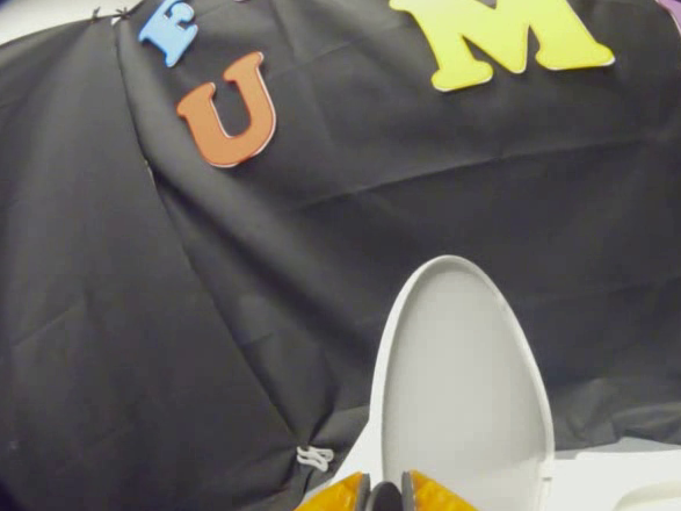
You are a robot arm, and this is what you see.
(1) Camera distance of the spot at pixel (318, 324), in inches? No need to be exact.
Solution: The depth is 46 in.
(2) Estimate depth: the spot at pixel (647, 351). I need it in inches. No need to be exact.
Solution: 29 in.
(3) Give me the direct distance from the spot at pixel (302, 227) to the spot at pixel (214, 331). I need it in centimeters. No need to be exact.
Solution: Just about 47 cm.
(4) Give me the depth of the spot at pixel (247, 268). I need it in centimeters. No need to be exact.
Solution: 118 cm from the camera.
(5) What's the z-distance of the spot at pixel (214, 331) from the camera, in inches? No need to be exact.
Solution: It's roughly 45 in from the lens.
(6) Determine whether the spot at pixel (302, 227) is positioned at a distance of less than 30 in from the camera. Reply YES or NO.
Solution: NO.
